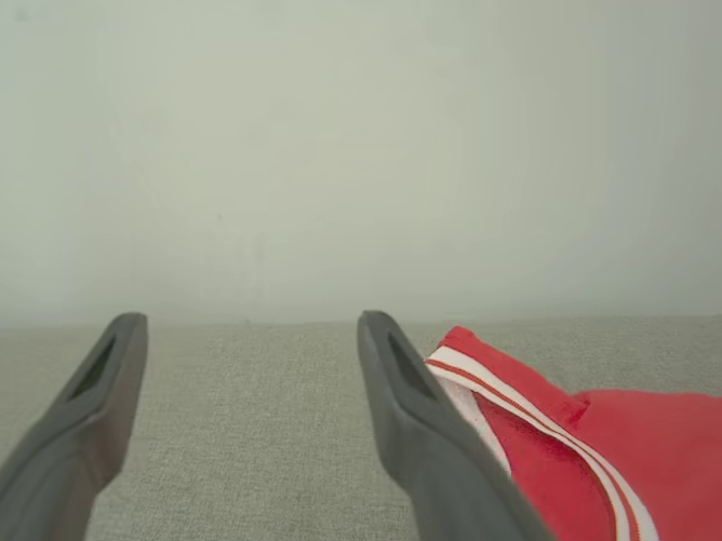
is pixel (499, 168) closer than 72 cm to the camera
Options: Yes | No
Answer: Yes
is pixel (223, 270) closer than 70 cm to the camera
Options: Yes | No
Answer: Yes
is pixel (589, 261) closer than 30 cm to the camera
Options: No | Yes
Answer: No
is pixel (578, 48) closer than 20 cm to the camera
Options: Yes | No
Answer: No
is pixel (417, 303) closer than 84 cm to the camera
Options: No | Yes
Answer: Yes
is pixel (359, 246) closer than 100 cm to the camera
Options: Yes | No
Answer: Yes
camera to pixel (161, 24) distance pls
Options: 42 cm | 20 cm | 90 cm
Answer: 42 cm
